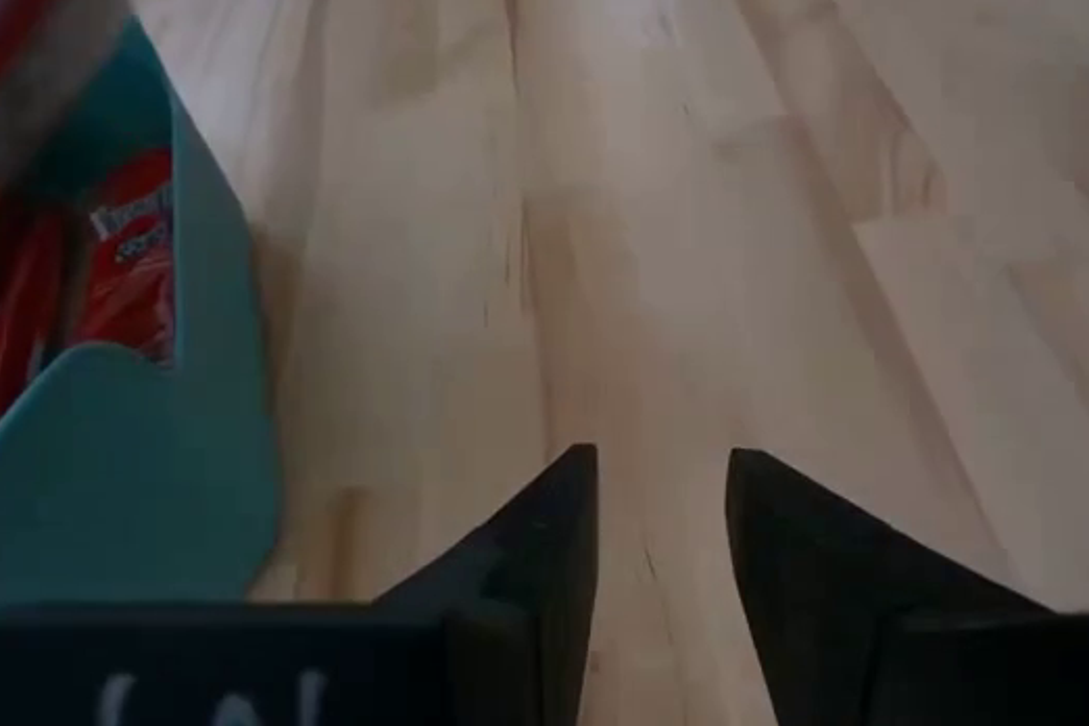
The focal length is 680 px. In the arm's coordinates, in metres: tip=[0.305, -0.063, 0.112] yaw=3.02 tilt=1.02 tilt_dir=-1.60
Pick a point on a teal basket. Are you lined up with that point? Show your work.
Teal basket: at (119, 432)
Spot straight below the gripper: (709, 669)
Gap right in the image ≈ -0.135 m
Gap up in the image ≈ 0.035 m
Image right, in the arm's axes = (cos(yaw), sin(yaw)) = (cos(3.02), sin(3.02)) = (-0.993, 0.121)
Image up, in the arm's axes = (-sin(yaw), cos(yaw)) = (-0.121, -0.993)
Move = gap right · image right + gap up · image up = -0.135 · (-0.993, 0.121) + 0.035 · (-0.121, -0.993) = (0.130, -0.051) m
Goal = tip + move = (0.305, -0.063) + (0.130, -0.051) = (0.435, -0.114) m
Length of the move = √(0.130² + (-0.051)²) = 0.140 m
Lined up (within 0.02 m)? 0.140 ≥ 0.02, so no
